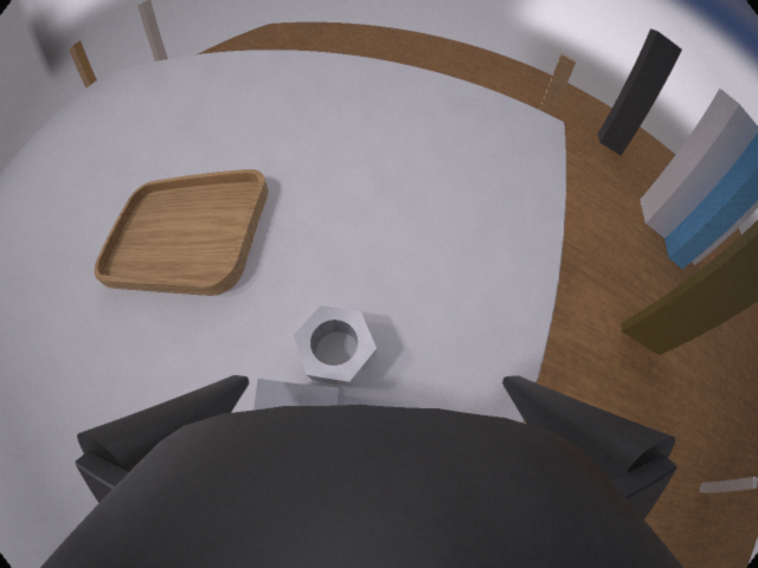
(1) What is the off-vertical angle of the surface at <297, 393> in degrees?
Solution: About 90 degrees.
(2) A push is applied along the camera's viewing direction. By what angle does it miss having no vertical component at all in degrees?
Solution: About 62 degrees.
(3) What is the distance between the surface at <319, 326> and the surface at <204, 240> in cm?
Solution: About 12.5 cm.
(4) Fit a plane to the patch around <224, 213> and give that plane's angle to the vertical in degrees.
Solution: About 90 degrees.
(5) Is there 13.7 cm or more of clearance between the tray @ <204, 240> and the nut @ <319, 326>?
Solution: Nope.
